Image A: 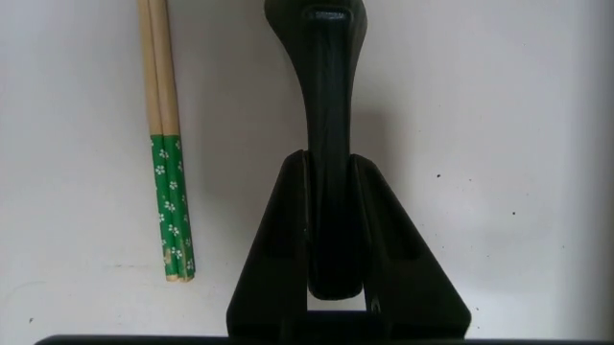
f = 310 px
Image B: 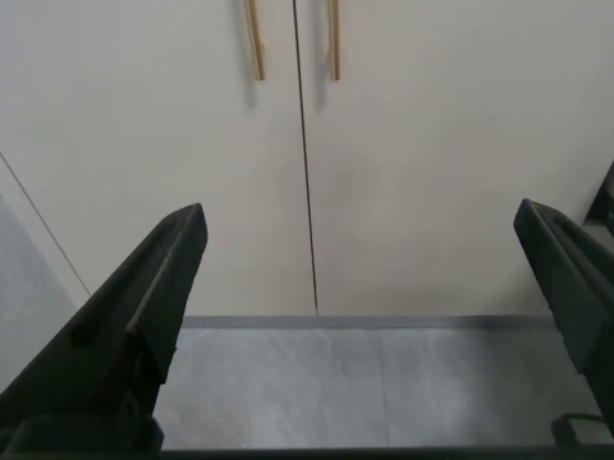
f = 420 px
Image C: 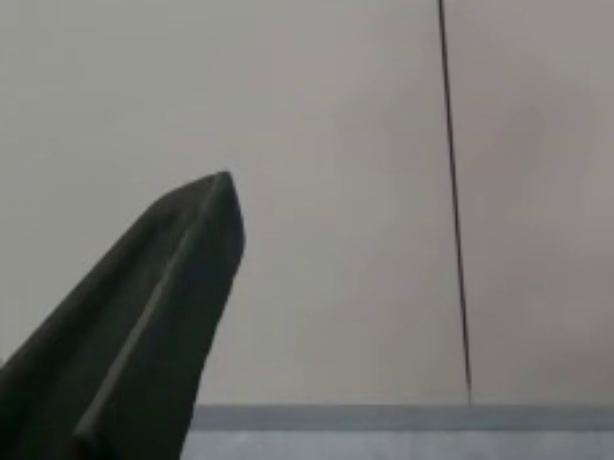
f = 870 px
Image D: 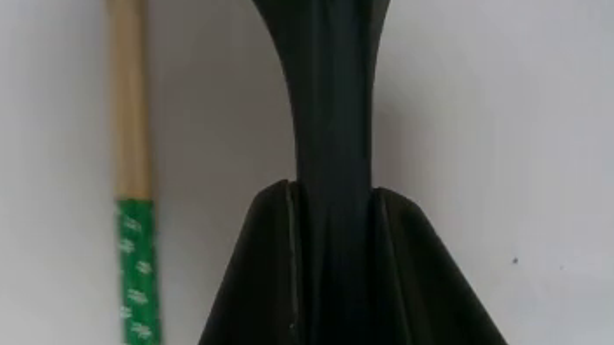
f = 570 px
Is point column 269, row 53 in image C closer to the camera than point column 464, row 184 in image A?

no

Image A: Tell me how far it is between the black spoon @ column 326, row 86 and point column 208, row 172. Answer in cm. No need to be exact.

8

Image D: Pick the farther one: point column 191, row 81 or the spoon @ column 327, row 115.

point column 191, row 81

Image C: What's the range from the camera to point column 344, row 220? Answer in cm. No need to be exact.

66

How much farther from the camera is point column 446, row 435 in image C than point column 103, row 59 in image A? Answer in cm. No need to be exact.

75

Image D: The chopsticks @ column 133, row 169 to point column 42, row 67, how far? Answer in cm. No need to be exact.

6

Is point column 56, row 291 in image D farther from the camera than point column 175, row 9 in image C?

no

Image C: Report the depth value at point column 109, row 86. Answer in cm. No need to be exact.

61

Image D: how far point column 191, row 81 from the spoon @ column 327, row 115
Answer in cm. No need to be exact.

11

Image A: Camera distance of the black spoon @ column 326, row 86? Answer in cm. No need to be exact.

13

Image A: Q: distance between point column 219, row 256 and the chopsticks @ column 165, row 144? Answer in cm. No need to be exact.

6

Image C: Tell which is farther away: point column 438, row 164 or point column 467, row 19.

point column 438, row 164

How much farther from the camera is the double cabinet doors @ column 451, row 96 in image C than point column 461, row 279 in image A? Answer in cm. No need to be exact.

40

